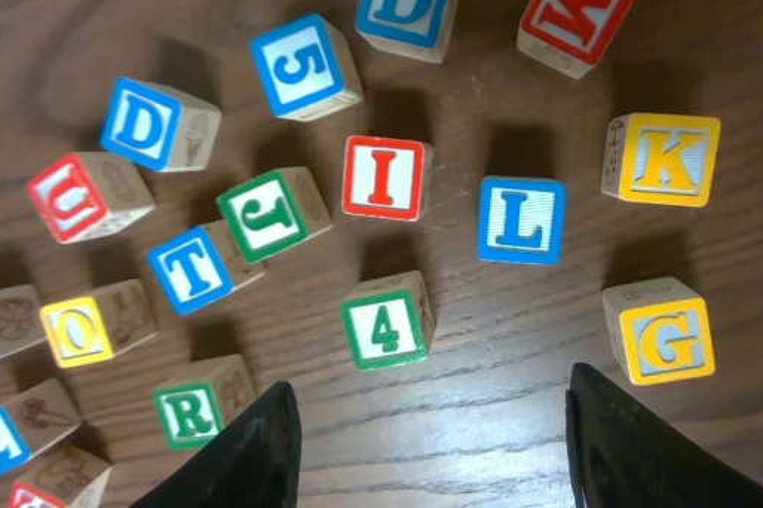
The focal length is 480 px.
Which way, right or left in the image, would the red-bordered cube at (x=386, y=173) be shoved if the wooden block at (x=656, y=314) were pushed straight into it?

left

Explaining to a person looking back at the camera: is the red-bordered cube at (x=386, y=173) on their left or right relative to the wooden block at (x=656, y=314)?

right

